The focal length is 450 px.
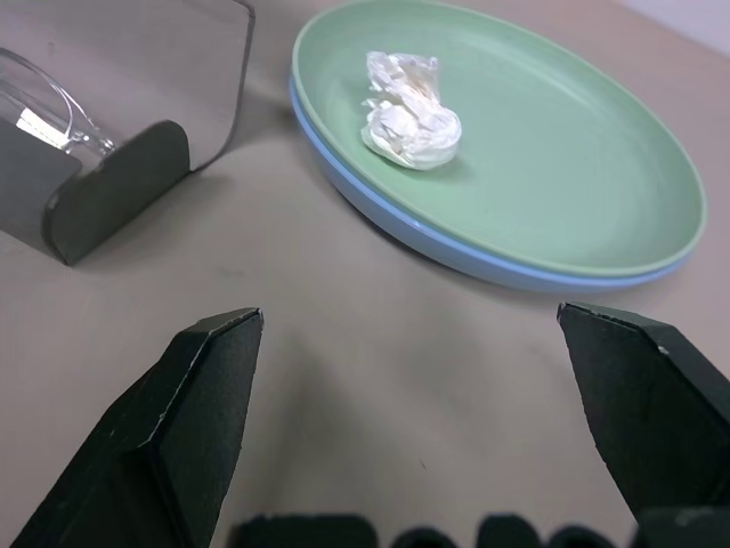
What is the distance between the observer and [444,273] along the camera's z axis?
0.477 feet

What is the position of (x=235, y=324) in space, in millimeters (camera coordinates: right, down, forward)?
(-23, 9, 82)

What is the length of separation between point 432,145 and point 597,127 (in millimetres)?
127

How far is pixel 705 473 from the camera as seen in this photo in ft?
0.198

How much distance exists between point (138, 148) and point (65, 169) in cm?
1.8

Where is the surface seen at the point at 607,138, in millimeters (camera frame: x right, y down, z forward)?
(124, -67, 222)

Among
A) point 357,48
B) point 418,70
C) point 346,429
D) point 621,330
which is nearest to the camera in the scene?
point 621,330

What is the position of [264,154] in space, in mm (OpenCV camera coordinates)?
(-33, -42, 158)

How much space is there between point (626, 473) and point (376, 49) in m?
0.194

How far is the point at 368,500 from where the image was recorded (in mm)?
98

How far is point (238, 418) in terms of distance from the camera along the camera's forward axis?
0.082 meters

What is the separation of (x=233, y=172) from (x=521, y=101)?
15.5 centimetres

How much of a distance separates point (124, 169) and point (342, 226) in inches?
2.56

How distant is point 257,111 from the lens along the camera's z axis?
171mm

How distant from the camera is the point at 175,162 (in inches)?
5.19

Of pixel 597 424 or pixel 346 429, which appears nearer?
pixel 597 424

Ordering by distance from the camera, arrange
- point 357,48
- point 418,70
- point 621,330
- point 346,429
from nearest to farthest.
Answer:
1. point 621,330
2. point 346,429
3. point 418,70
4. point 357,48

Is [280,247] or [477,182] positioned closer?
[280,247]

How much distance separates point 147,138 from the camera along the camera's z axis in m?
0.114

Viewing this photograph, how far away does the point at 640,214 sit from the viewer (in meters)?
0.185

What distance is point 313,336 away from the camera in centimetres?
12.0

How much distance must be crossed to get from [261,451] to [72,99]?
0.437 ft

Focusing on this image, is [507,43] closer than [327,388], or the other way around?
[327,388]
